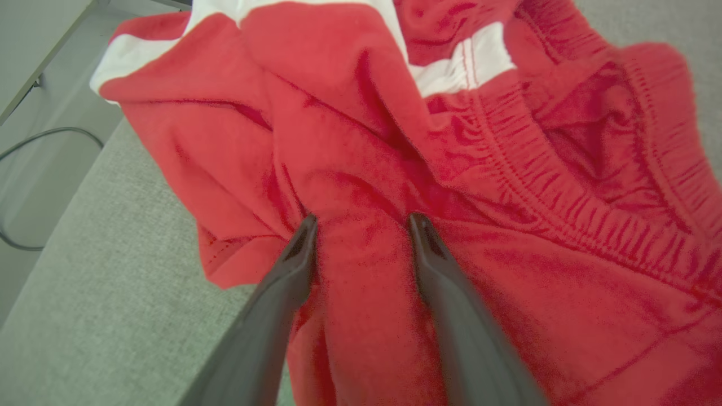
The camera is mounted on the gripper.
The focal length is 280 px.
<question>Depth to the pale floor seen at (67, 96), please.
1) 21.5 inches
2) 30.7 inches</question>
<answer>1</answer>
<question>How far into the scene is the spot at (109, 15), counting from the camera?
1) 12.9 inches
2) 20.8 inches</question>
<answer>2</answer>
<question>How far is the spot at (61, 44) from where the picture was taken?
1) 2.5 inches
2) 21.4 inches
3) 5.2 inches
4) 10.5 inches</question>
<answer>2</answer>
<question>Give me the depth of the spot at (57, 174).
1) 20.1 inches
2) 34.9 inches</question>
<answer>1</answer>
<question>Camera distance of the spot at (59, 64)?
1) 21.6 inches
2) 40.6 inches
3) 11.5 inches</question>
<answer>1</answer>
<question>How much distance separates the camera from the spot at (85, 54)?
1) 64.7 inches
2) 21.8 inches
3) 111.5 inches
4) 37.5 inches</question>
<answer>2</answer>
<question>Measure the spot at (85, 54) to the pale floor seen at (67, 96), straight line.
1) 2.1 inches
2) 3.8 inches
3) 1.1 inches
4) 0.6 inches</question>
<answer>2</answer>
